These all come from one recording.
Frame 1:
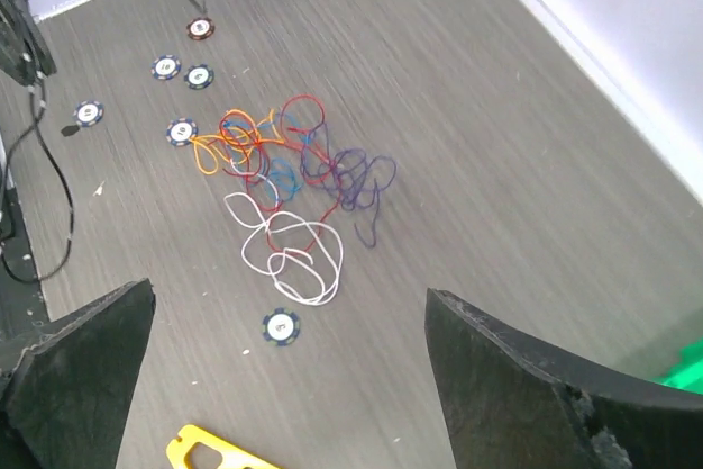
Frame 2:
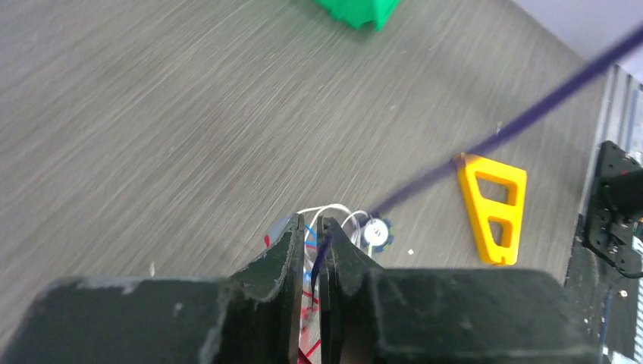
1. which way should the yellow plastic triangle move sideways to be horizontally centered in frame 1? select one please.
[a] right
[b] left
a
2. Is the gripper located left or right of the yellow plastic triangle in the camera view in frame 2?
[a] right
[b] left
b
